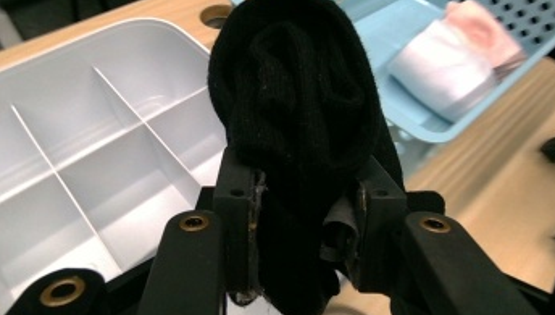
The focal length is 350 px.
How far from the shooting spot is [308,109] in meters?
0.079

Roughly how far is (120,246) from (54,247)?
43 millimetres

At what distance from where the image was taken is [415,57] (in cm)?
31.5

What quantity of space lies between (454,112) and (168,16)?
12.42 inches

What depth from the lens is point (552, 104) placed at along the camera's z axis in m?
0.360

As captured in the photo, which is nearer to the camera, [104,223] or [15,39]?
[104,223]

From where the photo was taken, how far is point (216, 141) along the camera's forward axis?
0.951 ft

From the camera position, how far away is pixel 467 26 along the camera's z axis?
35.6 cm

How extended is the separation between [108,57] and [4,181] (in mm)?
122

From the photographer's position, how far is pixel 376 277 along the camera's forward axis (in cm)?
7.9

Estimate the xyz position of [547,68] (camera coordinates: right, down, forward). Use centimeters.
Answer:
(29.6, -9.7, 39.2)

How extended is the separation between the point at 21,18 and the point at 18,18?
11 millimetres

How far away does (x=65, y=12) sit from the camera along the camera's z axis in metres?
1.258

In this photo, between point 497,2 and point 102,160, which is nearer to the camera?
point 102,160

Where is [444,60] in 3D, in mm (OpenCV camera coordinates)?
(146, -85, 311)

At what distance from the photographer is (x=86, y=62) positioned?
0.250 m

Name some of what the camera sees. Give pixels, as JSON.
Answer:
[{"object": "rolled black sock", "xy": [300, 120]}]

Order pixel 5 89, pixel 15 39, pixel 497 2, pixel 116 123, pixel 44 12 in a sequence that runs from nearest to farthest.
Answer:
pixel 5 89 < pixel 116 123 < pixel 497 2 < pixel 15 39 < pixel 44 12
